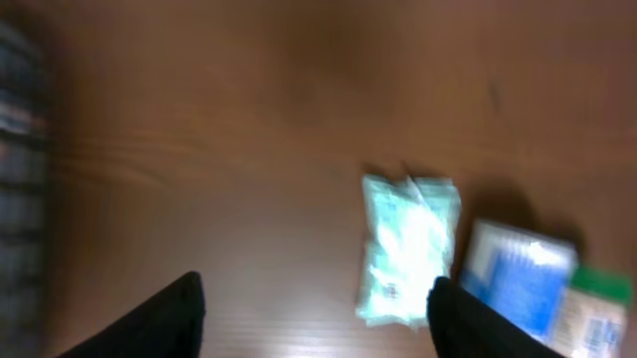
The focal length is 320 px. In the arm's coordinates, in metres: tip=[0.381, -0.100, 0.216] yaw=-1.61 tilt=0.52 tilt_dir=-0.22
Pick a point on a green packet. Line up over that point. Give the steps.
Green packet: pixel (412, 205)
Spot straight below the gripper: (296, 225)
Gap right in the picture ≈ 0.112 m
Gap up in the picture ≈ 0.020 m
Picture right, in the arm's axes = (cos(yaw), sin(yaw)) = (cos(-1.61), sin(-1.61)) = (-0.039, -0.999)
Picture up, in the arm's axes = (-sin(yaw), cos(yaw)) = (0.999, -0.039)
Move = gap right * picture right + gap up * picture up = 0.112 * (-0.039, -0.999) + 0.020 * (0.999, -0.039) = (0.016, -0.113) m
Target = tip + move = (0.381, -0.100) + (0.016, -0.113) = (0.397, -0.213) m
Length of the move = sqrt(0.016^2 + (-0.113)^2) = 0.114 m
Already lined up (within 0.02 m)? 0.114 >= 0.02, so no
